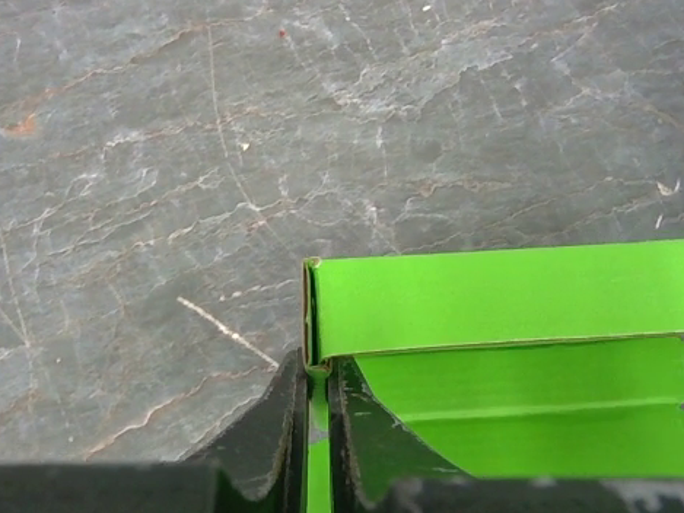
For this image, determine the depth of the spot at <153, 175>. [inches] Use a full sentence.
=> The distance between the lens and the spot at <153, 175> is 11.5 inches.
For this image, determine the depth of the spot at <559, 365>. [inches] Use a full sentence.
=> The distance between the lens and the spot at <559, 365> is 7.5 inches.
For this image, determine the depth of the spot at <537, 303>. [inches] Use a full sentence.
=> The distance between the lens and the spot at <537, 303> is 4.7 inches.
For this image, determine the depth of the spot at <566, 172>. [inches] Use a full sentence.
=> The distance between the lens and the spot at <566, 172> is 11.3 inches.
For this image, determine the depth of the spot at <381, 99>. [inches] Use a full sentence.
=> The distance between the lens and the spot at <381, 99> is 12.0 inches.
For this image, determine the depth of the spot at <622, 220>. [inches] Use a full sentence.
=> The distance between the lens and the spot at <622, 220> is 11.0 inches.
